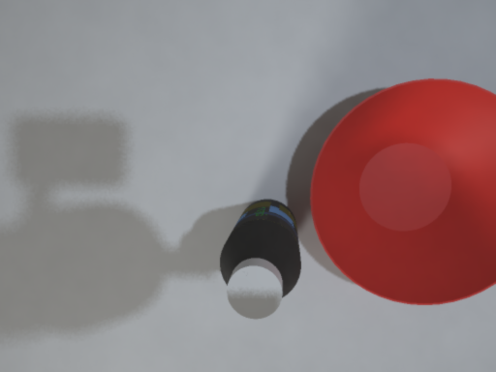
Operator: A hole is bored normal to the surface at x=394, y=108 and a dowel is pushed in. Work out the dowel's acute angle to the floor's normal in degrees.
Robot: 48°
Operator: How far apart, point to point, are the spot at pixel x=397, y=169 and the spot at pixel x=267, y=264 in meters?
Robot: 0.181 m
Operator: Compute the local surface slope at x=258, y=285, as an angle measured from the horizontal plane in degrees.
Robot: 0°
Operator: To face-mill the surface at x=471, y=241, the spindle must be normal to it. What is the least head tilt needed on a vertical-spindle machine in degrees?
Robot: 46°
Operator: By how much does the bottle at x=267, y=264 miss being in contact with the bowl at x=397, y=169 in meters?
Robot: 0.014 m
